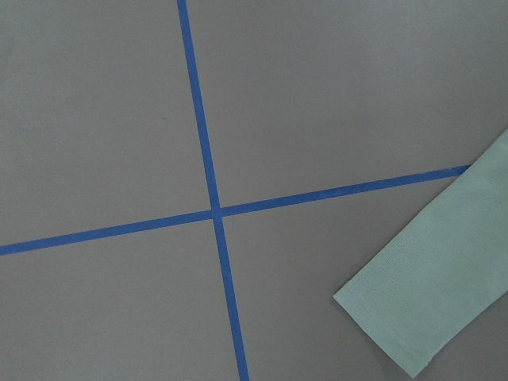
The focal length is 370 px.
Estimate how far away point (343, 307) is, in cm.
39.9
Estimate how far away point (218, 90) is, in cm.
41.1
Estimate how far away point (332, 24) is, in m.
0.422
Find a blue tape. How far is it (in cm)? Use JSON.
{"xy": [405, 180], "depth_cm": 41.3}
